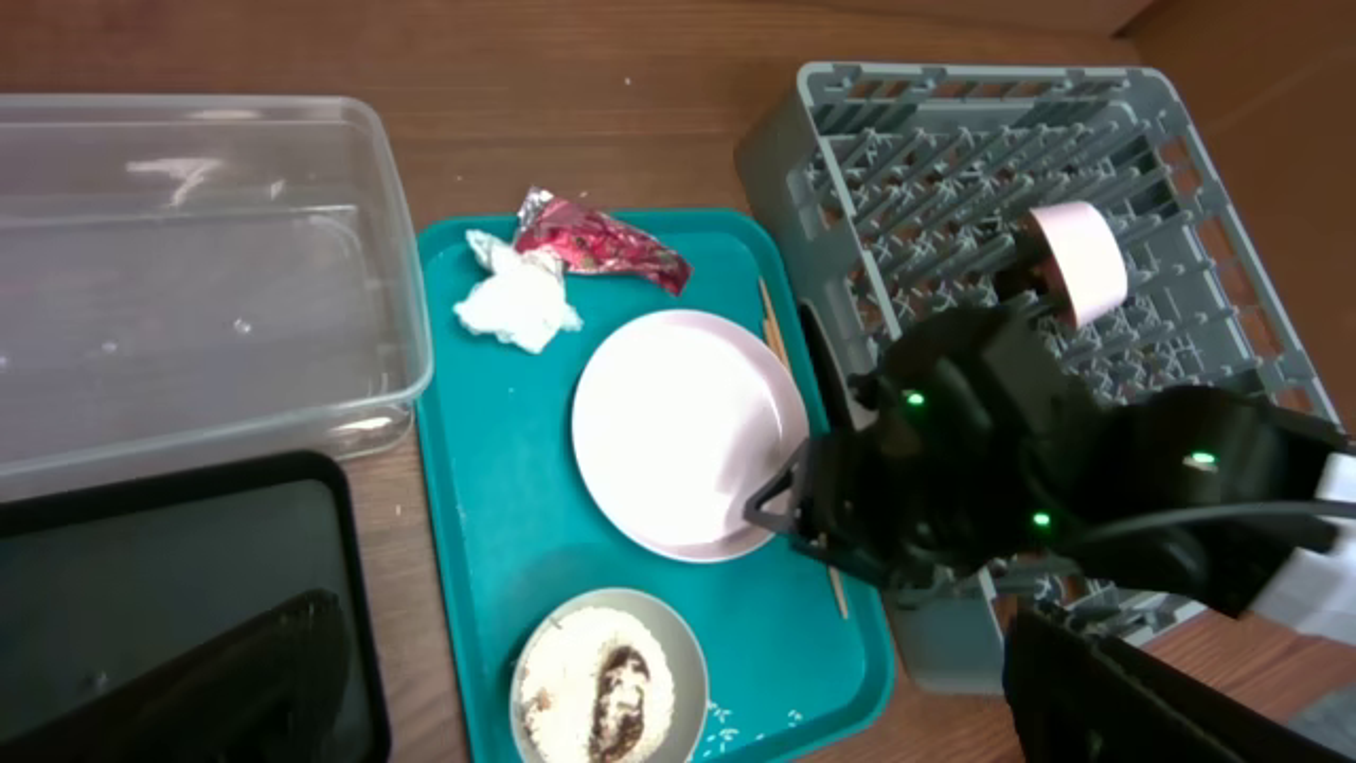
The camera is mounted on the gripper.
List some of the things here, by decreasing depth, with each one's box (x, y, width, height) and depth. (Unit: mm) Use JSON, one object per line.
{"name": "gray dish rack", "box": [735, 64, 602, 627], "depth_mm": 604}
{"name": "red foil wrapper", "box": [513, 189, 180, 106], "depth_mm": 510}
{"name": "crumpled white tissue", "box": [453, 231, 130, 123], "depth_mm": 472}
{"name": "teal tray", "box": [417, 210, 477, 553], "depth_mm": 455}
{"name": "white bowl with food", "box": [508, 589, 200, 174], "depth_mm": 430}
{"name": "clear plastic bin", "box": [0, 95, 432, 403], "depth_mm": 426}

